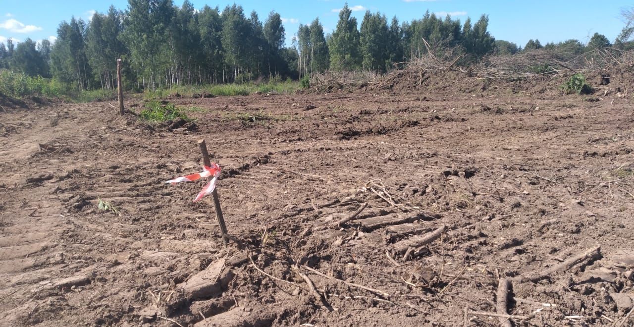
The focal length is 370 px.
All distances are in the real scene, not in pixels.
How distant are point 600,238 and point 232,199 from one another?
14.2ft

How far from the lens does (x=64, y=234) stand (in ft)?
12.5

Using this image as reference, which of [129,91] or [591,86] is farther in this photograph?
[129,91]

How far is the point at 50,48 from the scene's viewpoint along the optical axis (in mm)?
66312

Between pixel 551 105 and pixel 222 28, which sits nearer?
pixel 551 105

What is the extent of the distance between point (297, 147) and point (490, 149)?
13.1 feet

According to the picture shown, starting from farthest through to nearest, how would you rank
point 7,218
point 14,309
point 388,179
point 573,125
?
point 573,125 → point 388,179 → point 7,218 → point 14,309

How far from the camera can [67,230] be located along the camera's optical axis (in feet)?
12.8

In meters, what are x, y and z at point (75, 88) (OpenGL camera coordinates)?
(-23.26, 7.18, -35.59)

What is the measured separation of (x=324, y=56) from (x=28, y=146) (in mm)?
42746

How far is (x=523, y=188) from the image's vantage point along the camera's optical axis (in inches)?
211

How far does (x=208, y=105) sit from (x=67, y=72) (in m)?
38.1

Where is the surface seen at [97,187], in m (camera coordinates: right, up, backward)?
(-3.11, -0.33, -5.25)

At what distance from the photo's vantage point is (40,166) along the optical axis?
6086 mm

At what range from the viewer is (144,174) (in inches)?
235

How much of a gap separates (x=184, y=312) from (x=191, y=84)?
120 feet

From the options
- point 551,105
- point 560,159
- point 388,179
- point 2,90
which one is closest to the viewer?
point 388,179

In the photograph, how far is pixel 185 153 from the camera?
7.46 metres

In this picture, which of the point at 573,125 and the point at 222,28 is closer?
the point at 573,125

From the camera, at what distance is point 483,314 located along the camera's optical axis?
282cm

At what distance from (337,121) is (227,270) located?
7921 millimetres

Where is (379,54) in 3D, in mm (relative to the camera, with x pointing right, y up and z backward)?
(6889, 11953, -40625)

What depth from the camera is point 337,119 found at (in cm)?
1103
